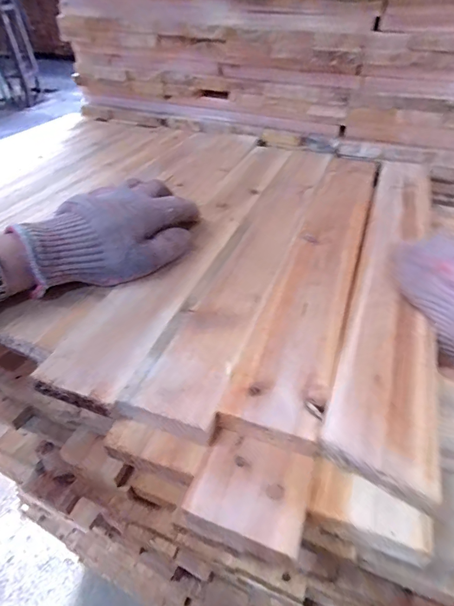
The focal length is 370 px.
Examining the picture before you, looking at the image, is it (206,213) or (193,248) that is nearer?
(193,248)

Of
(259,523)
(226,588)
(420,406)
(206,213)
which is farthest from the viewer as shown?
(226,588)

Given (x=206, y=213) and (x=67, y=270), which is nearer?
(x=67, y=270)

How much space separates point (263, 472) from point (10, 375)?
239mm

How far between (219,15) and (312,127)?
0.684 feet

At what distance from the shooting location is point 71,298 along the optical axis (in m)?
0.300

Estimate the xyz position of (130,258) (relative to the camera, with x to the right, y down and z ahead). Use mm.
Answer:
(-78, -36, 299)

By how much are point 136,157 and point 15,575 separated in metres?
1.488

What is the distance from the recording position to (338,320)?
28.0cm

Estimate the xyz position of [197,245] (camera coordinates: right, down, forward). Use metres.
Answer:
(-0.028, -0.055, 0.354)

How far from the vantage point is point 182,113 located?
2.134 feet

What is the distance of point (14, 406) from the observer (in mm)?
380

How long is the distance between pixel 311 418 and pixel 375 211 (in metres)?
0.290

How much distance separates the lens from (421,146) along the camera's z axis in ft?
1.735

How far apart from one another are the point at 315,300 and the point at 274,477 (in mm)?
142

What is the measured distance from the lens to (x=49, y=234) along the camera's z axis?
284 mm

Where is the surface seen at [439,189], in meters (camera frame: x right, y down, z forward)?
(0.336, -0.179, 0.587)

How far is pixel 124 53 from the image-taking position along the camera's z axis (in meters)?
0.615

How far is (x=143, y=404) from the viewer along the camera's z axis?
22.5cm

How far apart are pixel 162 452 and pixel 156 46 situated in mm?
610

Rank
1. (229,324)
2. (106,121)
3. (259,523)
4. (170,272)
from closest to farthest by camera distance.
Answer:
(259,523) < (229,324) < (170,272) < (106,121)

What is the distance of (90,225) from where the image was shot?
11.47 inches

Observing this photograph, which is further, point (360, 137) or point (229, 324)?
point (360, 137)
